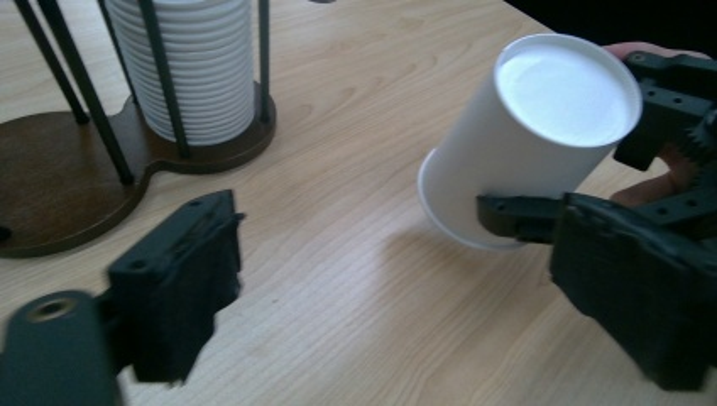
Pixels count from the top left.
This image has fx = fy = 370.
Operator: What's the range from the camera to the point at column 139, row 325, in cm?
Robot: 6.5 centimetres
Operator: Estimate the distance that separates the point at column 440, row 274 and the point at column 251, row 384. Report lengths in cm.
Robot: 12.8 centimetres
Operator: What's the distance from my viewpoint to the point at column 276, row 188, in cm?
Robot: 25.6 centimetres
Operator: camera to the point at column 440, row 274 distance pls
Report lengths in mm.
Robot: 237 millimetres
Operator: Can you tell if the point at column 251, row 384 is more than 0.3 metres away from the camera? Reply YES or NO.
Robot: NO
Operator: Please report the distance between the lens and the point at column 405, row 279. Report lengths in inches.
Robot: 9.1 inches
